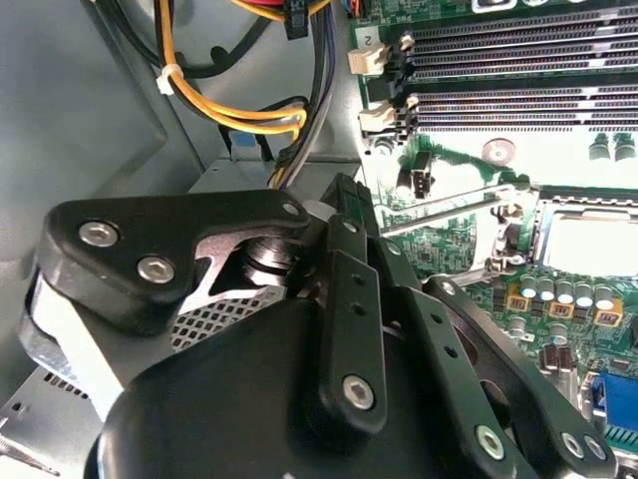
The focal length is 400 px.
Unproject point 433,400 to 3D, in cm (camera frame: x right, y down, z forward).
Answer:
(2.2, 3.1, 7.5)

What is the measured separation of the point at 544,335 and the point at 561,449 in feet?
0.51

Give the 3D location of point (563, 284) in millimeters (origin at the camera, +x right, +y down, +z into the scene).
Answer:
(112, 22, 177)

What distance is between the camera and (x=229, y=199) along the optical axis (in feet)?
0.34

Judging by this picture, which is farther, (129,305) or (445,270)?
(445,270)

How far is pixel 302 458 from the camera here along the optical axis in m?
0.06

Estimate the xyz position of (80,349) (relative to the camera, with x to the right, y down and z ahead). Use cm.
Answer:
(-4.3, 2.0, 7.0)

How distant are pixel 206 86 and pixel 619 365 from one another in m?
0.25

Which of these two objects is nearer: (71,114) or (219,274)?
(219,274)

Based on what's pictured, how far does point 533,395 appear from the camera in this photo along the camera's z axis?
0.09 metres

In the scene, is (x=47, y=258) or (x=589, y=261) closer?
(x=47, y=258)

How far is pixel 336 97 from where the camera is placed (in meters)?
0.16

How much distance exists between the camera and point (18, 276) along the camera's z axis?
0.15m

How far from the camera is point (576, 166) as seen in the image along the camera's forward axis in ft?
0.46

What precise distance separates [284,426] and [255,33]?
0.486ft

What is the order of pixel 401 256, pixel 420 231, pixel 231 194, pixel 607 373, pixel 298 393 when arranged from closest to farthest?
pixel 298 393
pixel 231 194
pixel 401 256
pixel 420 231
pixel 607 373

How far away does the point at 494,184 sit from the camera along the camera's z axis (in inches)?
6.16

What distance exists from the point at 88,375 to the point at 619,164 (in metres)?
0.16

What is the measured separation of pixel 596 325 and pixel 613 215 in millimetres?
79

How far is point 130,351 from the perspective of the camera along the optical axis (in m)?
0.07

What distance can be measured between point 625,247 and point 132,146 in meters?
0.21

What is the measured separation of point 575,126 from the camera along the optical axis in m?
0.12

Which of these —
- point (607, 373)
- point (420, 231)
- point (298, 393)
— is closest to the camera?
point (298, 393)
